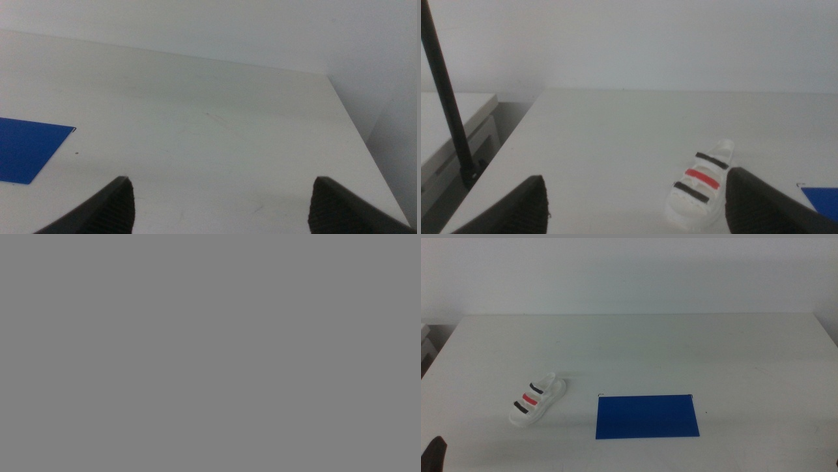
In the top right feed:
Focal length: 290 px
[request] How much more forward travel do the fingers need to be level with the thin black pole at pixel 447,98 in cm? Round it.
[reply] 32 centimetres
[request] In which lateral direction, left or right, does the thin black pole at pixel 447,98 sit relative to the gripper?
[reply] Left
